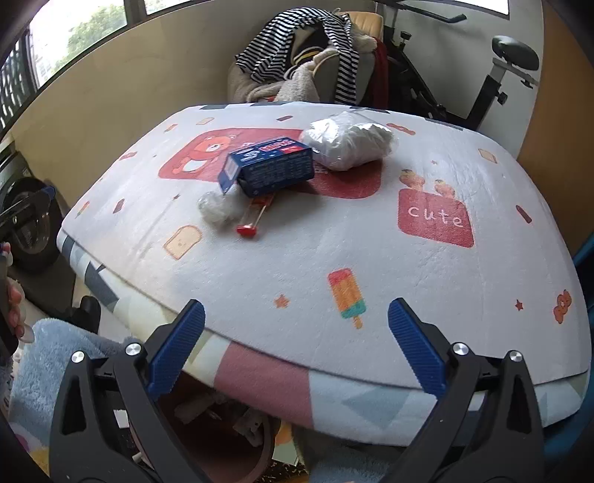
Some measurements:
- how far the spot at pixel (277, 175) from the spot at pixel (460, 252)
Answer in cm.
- 21.3 centimeters
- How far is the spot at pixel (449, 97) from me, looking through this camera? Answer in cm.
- 82.4 centimeters
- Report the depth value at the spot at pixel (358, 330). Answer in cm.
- 16.0 centimeters
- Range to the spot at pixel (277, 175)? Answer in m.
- 0.246 meters
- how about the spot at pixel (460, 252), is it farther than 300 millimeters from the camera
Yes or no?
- no
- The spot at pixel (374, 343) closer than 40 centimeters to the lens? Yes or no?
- yes
